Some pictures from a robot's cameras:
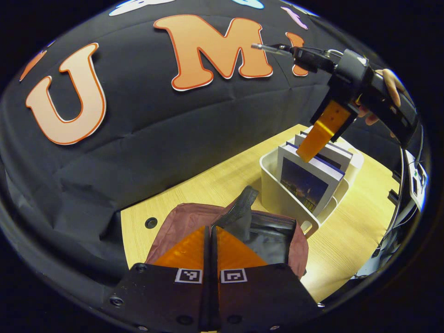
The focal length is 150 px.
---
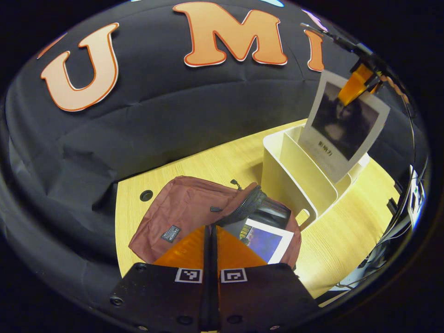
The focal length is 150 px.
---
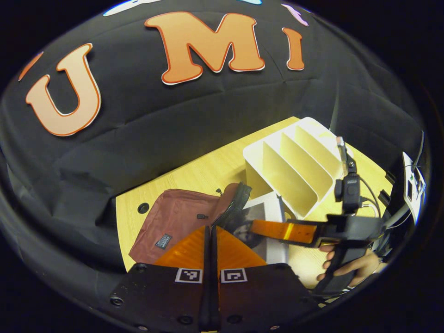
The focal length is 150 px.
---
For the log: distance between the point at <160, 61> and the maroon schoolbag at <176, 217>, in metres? 0.495
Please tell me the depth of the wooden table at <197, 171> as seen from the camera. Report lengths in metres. 0.624
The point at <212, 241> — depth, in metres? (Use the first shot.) 0.107
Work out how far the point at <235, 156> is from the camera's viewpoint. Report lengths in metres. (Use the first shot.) 0.700
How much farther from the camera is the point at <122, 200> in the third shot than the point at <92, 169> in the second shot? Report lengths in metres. 0.138
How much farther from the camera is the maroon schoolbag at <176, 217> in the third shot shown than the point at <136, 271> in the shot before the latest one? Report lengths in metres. 0.327
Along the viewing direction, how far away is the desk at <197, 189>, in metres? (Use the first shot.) 0.575
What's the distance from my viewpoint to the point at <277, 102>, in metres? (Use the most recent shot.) 0.648
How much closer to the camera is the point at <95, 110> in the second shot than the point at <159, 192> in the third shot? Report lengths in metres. 0.285
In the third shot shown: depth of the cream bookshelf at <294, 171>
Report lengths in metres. 0.354
